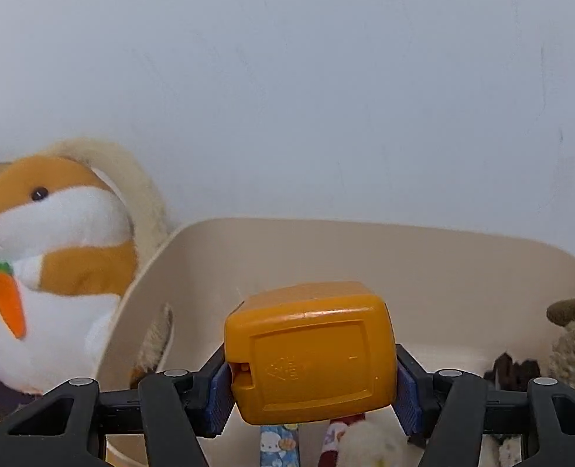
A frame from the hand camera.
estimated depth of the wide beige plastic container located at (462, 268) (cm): 31.3
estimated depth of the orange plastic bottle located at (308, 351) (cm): 12.0
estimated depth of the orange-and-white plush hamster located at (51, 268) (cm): 23.3
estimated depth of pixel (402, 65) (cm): 35.8
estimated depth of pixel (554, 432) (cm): 6.4
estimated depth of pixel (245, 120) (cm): 37.4
